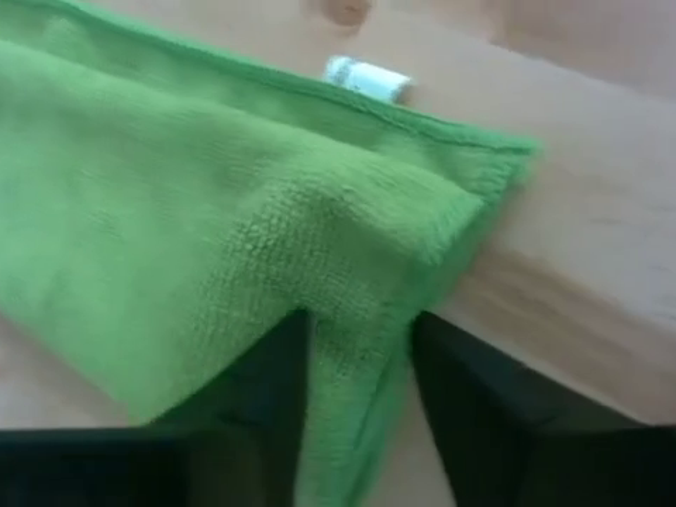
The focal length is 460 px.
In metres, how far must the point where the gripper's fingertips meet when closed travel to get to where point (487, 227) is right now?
0.037

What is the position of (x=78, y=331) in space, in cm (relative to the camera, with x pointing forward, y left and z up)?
(13.5, 7.8, -2.3)

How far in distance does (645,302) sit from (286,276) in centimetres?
8.0

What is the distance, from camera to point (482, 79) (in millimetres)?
116

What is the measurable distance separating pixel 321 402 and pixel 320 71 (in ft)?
0.299

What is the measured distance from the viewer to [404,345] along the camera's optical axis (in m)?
0.106

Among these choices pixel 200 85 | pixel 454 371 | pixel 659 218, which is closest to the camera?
pixel 454 371

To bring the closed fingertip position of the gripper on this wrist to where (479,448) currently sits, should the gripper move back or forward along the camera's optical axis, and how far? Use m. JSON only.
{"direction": "back", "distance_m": 0.037}

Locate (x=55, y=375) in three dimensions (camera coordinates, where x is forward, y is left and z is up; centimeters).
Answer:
(15.3, 9.6, -4.1)

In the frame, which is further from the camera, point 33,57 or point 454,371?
point 33,57

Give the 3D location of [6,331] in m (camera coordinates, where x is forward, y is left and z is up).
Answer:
(0.163, 0.121, -0.029)

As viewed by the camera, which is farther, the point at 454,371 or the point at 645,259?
the point at 645,259

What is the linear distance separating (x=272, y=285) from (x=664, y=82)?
100mm

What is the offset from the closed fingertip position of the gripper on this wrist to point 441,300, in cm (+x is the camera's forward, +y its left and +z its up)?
(0.1, -1.6, 0.7)

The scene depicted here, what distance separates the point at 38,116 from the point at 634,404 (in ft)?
0.614

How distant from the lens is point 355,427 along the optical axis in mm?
105

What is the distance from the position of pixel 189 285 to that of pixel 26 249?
0.222ft

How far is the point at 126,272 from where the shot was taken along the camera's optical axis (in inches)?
5.20

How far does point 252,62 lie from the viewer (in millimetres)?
132

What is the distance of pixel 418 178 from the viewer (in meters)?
0.106

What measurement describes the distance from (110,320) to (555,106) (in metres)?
0.132

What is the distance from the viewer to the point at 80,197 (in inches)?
5.58

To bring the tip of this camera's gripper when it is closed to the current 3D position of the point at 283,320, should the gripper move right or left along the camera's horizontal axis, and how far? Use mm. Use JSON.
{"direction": "left", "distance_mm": 20}

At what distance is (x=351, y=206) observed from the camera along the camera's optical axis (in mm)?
104

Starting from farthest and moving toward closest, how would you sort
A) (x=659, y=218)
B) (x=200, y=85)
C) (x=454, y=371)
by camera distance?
(x=200, y=85), (x=659, y=218), (x=454, y=371)

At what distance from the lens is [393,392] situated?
0.351 feet
